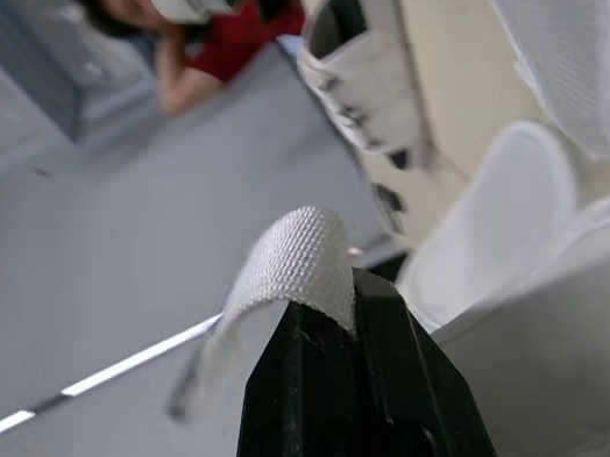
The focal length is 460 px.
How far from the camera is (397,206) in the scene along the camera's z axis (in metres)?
0.641

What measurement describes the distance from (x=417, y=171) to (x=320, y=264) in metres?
0.422

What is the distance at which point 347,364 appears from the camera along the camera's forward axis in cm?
6.5

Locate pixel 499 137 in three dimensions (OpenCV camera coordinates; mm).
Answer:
(115, -53, 274)

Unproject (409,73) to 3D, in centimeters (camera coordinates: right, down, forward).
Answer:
(7.6, -11.2, 34.0)

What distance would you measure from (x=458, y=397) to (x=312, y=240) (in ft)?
0.113

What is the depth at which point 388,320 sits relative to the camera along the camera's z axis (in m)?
0.070

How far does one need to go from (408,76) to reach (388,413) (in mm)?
320

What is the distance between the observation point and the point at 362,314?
2.82 inches

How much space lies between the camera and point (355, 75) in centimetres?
34.4

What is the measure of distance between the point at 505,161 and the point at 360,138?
13.4 cm

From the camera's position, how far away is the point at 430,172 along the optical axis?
447 millimetres

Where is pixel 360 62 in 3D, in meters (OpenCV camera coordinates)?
(0.040, -0.120, 0.336)

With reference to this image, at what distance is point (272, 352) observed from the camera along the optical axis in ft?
0.216

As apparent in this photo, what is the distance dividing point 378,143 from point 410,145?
26 millimetres

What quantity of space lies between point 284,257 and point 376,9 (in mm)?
280

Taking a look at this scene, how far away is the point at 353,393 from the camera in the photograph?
6.1 centimetres

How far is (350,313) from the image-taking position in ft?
0.239
